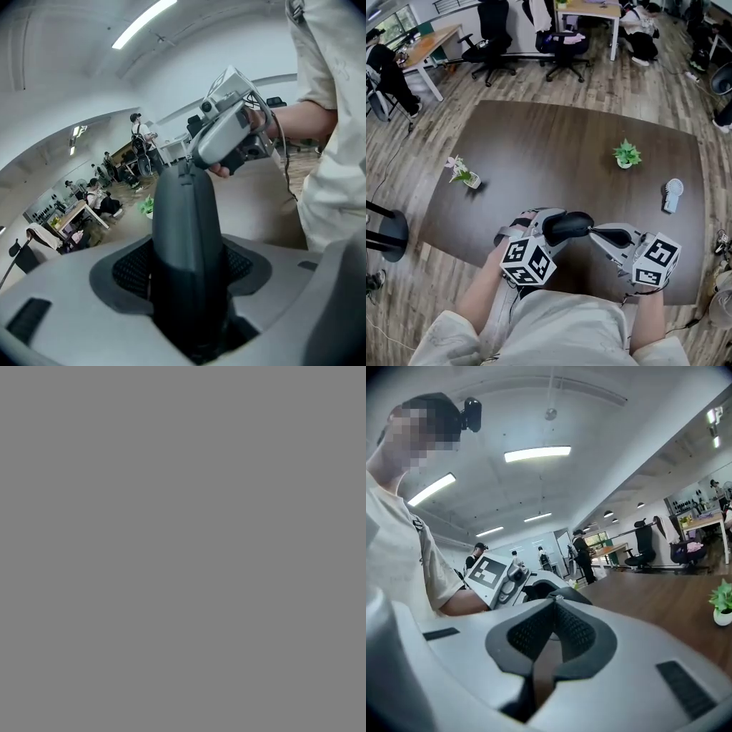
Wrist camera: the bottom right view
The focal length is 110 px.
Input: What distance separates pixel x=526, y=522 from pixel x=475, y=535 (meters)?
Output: 2.746
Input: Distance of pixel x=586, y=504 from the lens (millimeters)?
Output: 3788
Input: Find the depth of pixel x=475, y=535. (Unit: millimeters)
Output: 5011
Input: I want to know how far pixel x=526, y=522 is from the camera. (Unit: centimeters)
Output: 556.1
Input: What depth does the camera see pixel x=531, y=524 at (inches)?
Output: 220.4
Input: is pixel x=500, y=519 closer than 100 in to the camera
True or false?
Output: false
